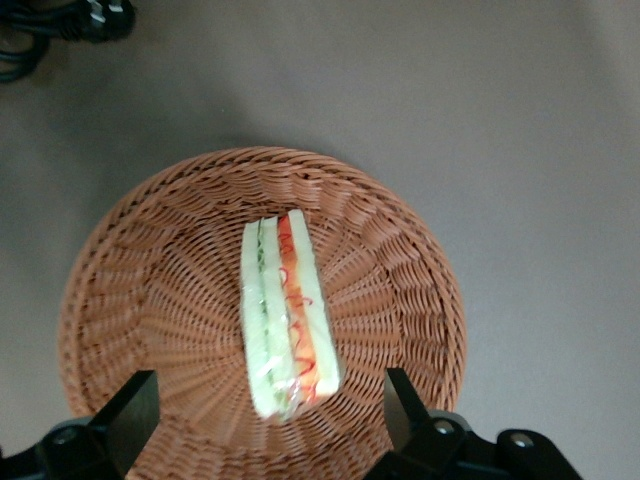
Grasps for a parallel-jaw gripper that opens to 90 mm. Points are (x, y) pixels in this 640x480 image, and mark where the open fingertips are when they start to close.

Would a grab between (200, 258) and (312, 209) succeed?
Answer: No

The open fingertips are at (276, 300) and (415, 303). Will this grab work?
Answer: No

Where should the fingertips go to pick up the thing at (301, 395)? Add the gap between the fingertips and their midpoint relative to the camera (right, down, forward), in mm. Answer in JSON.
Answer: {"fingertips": [[216, 326], [359, 324]], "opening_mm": 88, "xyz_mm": [-21, 49, 238]}

